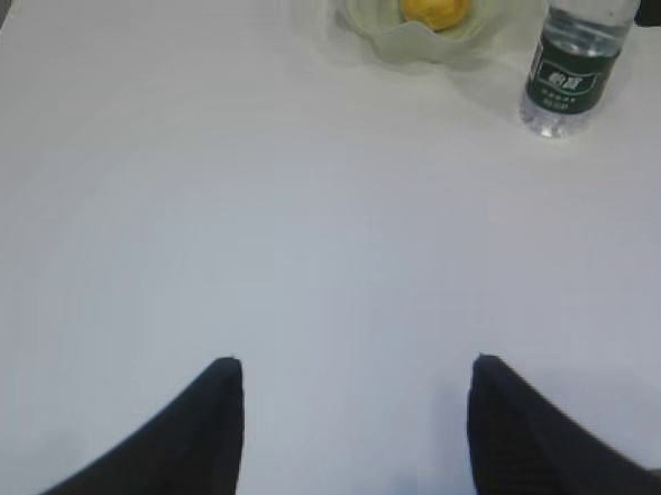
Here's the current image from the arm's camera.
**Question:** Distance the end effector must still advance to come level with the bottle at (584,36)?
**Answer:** 319 mm

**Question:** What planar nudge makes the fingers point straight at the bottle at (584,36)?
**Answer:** 163 mm right, 73 mm up

